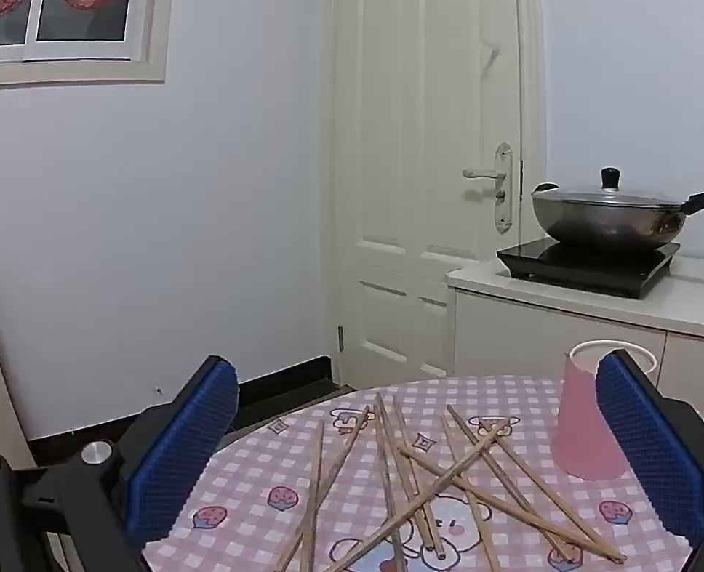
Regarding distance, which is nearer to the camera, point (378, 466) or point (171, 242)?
point (378, 466)

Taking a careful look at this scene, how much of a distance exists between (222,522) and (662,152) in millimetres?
1087

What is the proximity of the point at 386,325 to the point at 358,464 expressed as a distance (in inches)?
51.92

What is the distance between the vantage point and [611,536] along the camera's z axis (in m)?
0.262

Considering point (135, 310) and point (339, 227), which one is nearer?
point (135, 310)

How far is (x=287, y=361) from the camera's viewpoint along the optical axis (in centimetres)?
191.0

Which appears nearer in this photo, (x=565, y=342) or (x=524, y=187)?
(x=565, y=342)

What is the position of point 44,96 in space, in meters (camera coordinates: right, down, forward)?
(-1.019, -0.552, 1.103)

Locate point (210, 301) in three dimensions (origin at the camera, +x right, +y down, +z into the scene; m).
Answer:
(-0.532, 0.068, 1.637)

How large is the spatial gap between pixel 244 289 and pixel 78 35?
1.143 meters

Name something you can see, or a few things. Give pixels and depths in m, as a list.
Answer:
- wooden chopsticks (430,495): 0.341 m

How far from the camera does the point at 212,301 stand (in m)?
1.640

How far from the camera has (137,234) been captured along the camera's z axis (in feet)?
4.638

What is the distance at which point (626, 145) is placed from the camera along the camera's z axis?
0.896 meters

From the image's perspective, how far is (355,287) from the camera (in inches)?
70.84

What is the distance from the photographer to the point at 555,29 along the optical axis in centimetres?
95.3

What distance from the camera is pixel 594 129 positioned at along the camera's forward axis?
95.1 centimetres

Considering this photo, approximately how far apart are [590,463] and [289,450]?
27.9 centimetres
